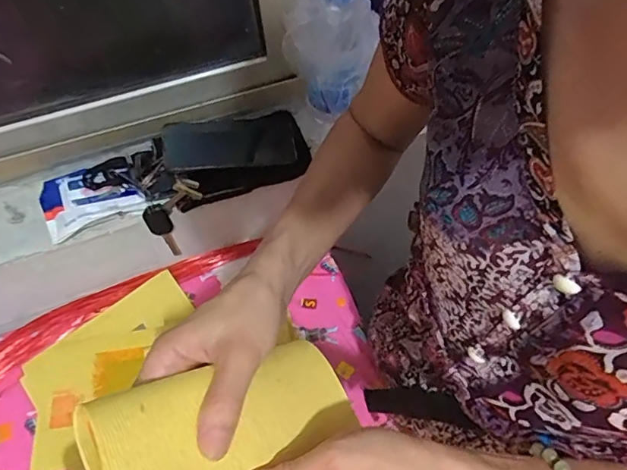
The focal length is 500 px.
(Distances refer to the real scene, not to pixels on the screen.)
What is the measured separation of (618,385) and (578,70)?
14.5 cm

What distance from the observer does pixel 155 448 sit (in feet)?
0.85

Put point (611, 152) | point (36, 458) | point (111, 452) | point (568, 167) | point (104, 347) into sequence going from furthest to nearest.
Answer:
point (104, 347), point (36, 458), point (111, 452), point (568, 167), point (611, 152)

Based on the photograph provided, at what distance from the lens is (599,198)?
20.7 cm

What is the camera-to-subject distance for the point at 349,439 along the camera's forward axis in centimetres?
26.9

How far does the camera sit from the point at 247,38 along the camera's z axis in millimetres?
603

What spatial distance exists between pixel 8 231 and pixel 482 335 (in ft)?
1.98

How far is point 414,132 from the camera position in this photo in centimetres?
45.7

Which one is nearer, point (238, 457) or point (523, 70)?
point (523, 70)

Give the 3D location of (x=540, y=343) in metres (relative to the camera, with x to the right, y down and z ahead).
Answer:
(0.122, 0.058, 0.268)

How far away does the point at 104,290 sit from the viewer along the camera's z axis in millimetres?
724

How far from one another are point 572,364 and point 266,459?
17.6 cm

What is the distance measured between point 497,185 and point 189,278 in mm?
544

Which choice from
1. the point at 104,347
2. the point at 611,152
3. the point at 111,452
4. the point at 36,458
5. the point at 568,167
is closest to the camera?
the point at 611,152

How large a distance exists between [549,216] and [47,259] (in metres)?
0.60

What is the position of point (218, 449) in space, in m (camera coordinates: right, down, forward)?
(-0.050, 0.114, 0.267)

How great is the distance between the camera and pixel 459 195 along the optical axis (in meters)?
0.28

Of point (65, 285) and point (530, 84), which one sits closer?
point (530, 84)

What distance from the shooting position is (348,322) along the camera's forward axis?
26.83 inches

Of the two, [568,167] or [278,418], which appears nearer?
[568,167]

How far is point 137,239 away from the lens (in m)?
0.67

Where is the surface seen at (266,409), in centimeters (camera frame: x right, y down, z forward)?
(-2.9, 10.9, 31.1)

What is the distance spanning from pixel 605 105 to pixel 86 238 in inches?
23.55
